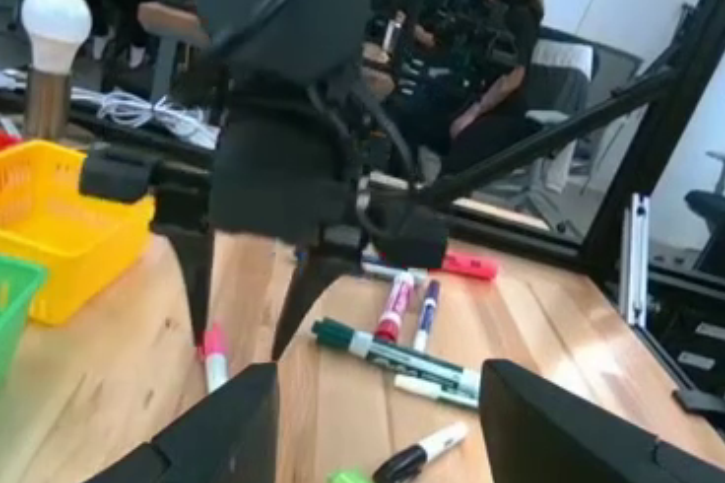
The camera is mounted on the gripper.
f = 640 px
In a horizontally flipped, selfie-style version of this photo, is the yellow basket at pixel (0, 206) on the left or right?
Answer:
right
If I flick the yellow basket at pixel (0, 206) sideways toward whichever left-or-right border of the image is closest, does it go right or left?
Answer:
left
